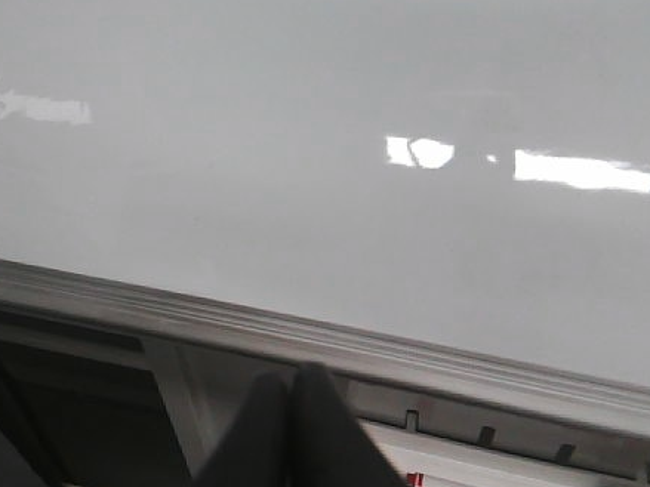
The estimated depth of pixel 319,354 from the camera is 294 mm.
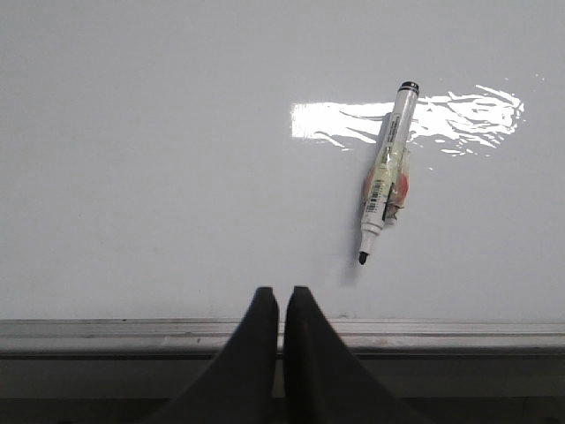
The estimated depth of pixel 89,364 from the camera is 273 mm.
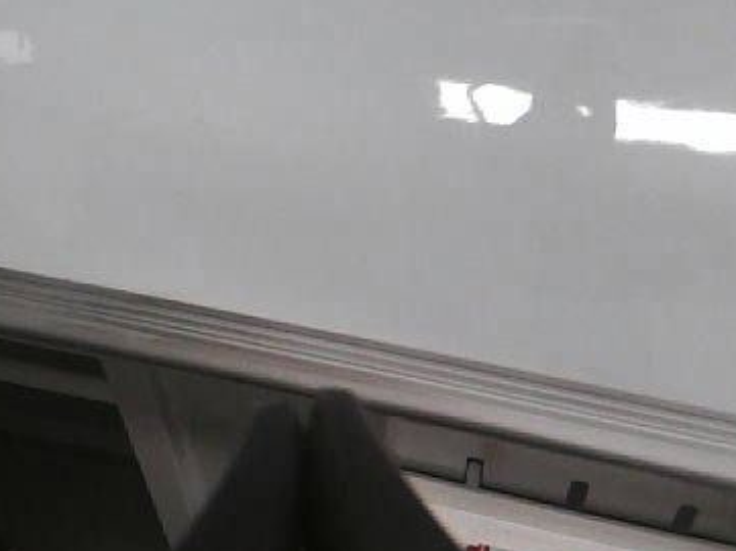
The estimated depth of pixel 398,239 from the camera is 283 mm.
